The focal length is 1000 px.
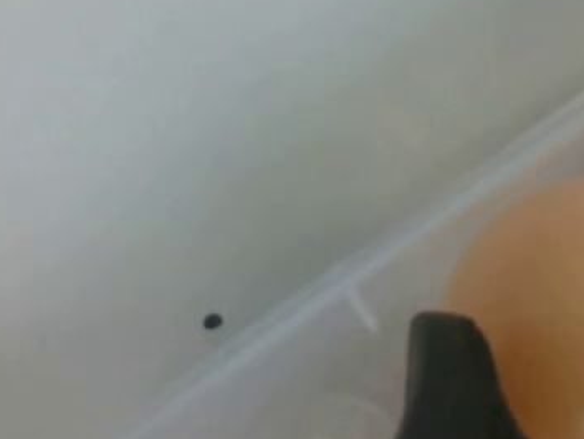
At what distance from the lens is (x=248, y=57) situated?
174mm

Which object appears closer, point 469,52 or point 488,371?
point 488,371

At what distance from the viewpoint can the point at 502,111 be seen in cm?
16.7

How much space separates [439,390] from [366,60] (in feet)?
0.290

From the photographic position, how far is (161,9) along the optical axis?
17.8 centimetres

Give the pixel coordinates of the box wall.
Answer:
(546, 143)

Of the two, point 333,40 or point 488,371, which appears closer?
point 488,371

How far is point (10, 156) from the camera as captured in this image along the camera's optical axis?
0.585 ft

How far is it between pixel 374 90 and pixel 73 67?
0.054 m

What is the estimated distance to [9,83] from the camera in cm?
18.0

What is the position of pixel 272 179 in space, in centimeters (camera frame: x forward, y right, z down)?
(17.0, -0.3, -0.7)

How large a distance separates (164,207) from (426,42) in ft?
0.174

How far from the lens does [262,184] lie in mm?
170

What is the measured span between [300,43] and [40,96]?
47 mm

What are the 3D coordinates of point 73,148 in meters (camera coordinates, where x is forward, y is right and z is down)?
(0.177, -0.038, -0.013)

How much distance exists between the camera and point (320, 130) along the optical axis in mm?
170

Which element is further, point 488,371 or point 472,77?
point 472,77

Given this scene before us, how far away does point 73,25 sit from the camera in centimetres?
18.0
